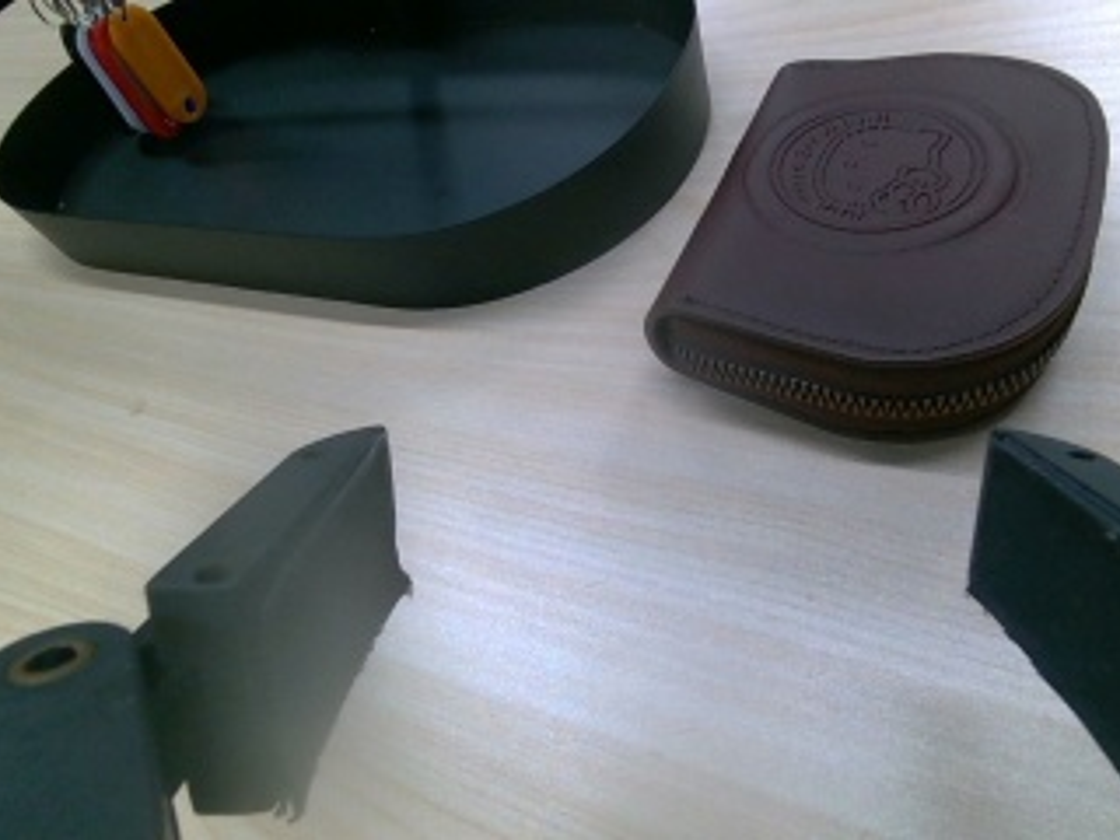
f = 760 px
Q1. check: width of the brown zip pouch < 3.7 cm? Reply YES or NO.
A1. NO

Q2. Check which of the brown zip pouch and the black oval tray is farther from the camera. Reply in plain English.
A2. Farther: the black oval tray

